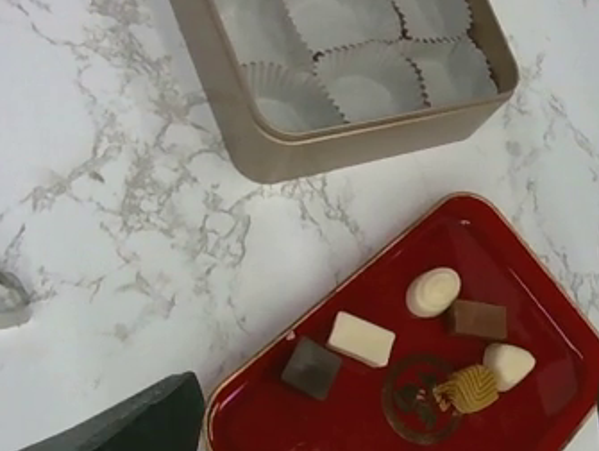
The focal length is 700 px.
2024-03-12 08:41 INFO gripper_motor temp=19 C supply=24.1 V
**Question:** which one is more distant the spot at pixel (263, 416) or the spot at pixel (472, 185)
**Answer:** spot at pixel (472, 185)

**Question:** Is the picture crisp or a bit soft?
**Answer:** A bit soft and blurry

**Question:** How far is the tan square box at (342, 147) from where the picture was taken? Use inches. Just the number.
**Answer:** 16.6

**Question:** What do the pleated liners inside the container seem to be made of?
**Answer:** Thin white paper

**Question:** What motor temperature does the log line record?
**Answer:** The log line records a motor temperature of 19 C.

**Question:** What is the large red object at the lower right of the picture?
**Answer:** A red tray

